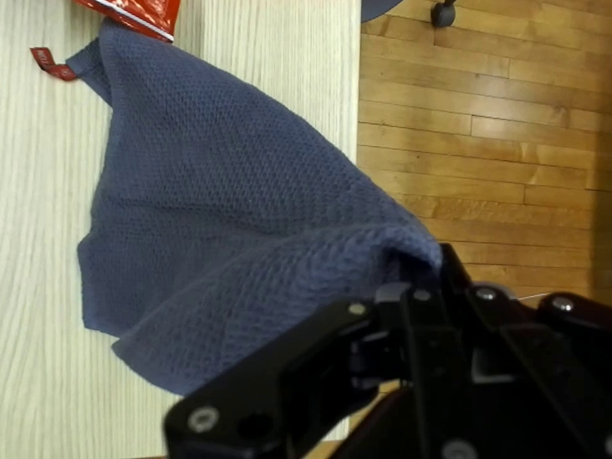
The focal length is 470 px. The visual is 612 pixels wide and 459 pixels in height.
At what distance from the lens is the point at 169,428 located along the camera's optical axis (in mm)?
85

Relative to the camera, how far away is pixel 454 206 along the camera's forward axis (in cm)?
124.3

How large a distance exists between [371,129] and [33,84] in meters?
0.899

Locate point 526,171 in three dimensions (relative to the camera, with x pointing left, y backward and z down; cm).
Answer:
(-62.6, -127.5, -16.6)

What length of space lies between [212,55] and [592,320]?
394 millimetres

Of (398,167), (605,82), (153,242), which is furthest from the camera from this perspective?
(605,82)

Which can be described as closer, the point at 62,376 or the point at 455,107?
the point at 62,376

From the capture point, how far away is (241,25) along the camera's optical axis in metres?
0.428

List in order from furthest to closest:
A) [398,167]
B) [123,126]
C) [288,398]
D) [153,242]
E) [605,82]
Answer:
[605,82] > [398,167] > [123,126] > [153,242] > [288,398]

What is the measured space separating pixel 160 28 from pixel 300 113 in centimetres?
13.7

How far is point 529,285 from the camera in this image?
1.286m

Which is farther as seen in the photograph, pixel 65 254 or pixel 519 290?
pixel 519 290

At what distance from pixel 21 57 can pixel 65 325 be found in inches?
8.79

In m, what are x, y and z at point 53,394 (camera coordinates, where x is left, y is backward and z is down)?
(0.207, -0.405, 0.136)

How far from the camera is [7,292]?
1.307 feet

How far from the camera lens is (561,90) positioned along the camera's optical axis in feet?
4.220

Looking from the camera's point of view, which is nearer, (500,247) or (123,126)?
(123,126)

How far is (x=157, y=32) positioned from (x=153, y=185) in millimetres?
147

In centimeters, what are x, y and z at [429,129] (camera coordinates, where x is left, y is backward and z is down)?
(-33.3, -122.3, -27.0)

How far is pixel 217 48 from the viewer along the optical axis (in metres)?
0.424

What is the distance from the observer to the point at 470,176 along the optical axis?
1.248 m

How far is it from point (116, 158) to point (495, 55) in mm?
1173

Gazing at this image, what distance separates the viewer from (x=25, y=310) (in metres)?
0.401
